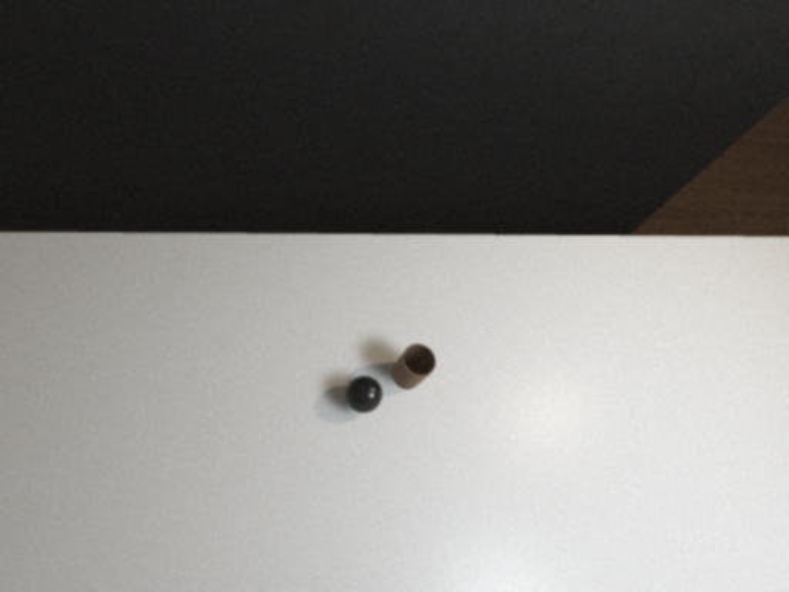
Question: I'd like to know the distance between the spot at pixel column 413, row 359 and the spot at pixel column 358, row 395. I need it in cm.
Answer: ~9.2 centimetres.

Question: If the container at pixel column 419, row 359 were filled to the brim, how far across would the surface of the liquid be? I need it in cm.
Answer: ~3.5 centimetres.

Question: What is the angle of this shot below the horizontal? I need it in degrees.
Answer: ~58°.

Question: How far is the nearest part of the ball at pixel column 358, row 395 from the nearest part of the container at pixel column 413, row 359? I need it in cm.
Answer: ~2.5 centimetres.

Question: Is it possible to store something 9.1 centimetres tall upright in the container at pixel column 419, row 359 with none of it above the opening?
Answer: No.

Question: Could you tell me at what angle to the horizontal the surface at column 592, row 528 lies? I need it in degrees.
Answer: ~0°.

